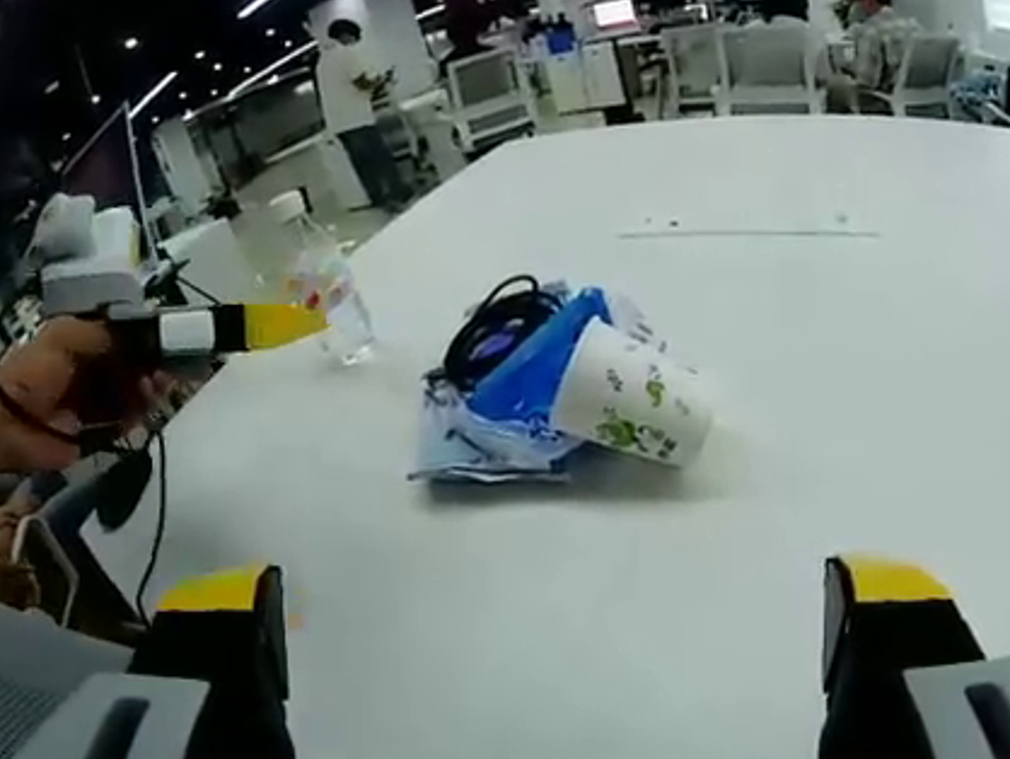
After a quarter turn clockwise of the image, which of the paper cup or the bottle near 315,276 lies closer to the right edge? the bottle
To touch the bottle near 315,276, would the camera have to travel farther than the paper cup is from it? yes
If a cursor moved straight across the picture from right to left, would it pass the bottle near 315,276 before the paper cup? no
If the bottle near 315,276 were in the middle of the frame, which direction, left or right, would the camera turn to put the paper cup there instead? right
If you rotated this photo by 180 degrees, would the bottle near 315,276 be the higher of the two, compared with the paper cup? no
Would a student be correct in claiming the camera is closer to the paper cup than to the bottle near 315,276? yes
